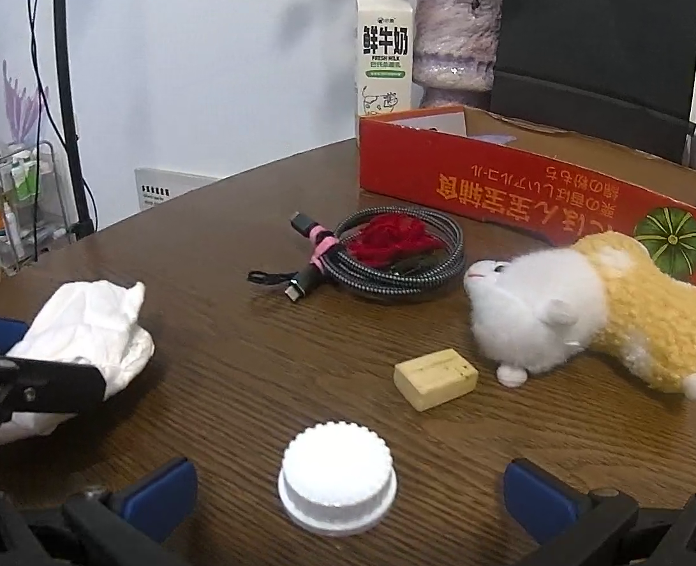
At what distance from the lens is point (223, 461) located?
0.164m

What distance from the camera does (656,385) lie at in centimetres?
18.8

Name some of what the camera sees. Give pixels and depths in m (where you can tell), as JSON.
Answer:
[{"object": "coiled braided cable", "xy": [395, 260]}, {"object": "small wooden block", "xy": [435, 378], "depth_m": 0.190}, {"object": "white ribbed bottle cap", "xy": [337, 487], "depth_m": 0.137}, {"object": "plush sheep", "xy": [594, 314], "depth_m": 0.193}, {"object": "wooden table", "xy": [222, 337], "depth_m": 0.235}]

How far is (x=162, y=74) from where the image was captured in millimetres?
1012

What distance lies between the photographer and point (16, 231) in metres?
1.385

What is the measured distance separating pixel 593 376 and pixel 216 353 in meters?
0.187

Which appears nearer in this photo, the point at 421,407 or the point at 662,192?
the point at 421,407

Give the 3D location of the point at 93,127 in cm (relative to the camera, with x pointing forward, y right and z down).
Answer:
(125.7, -77.2, -50.2)

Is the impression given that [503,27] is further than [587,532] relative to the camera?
Yes

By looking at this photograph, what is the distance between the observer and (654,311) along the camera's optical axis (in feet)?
0.605

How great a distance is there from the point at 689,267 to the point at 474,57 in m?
0.389

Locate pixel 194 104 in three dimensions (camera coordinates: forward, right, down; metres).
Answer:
(0.997, -0.347, -0.418)

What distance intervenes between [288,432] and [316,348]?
0.185 feet

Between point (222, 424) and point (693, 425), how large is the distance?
0.719 feet

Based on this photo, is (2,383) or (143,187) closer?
(2,383)

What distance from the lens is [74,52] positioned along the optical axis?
1173 mm

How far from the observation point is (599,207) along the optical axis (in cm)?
31.3

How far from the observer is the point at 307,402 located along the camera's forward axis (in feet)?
0.634
